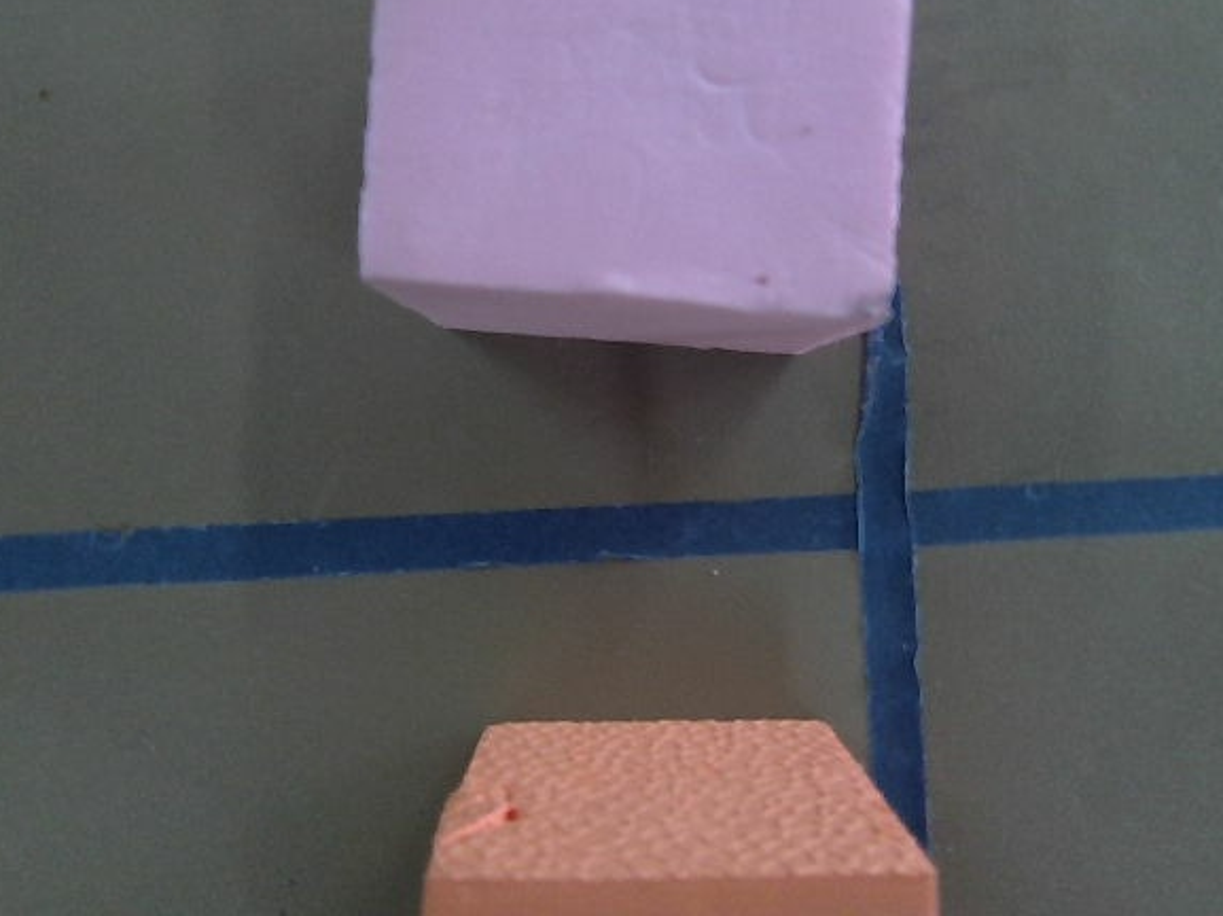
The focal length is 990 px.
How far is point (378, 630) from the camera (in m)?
0.168
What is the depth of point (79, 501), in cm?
16.7
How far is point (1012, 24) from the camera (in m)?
0.174
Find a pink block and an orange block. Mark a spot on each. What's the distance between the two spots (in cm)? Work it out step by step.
Pink block: at (632, 113), depth ≈ 11.1 cm
Orange block: at (685, 817), depth ≈ 12.7 cm
Gap across the image ≈ 8.6 cm
Depth gap = 12.7 - 11.1 = 1.6 cm
Distance = sqrt(gap across the image^2 + depth gap^2) = sqrt(8.6^2 + 1.6^2) = 8.7 cm
